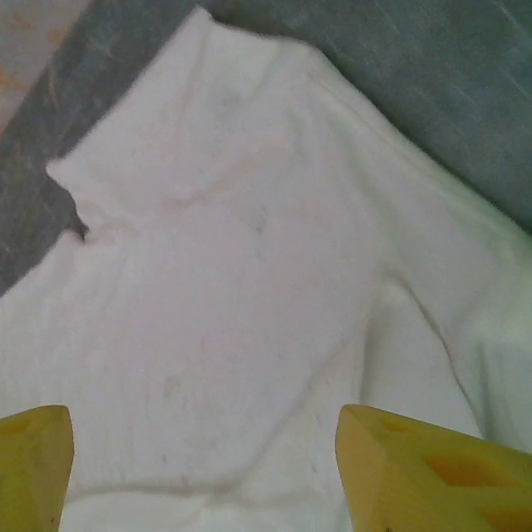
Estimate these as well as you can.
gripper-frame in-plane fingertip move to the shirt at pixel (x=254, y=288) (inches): 1.3 right, 2.4 down
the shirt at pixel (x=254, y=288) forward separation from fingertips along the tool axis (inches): 6.7
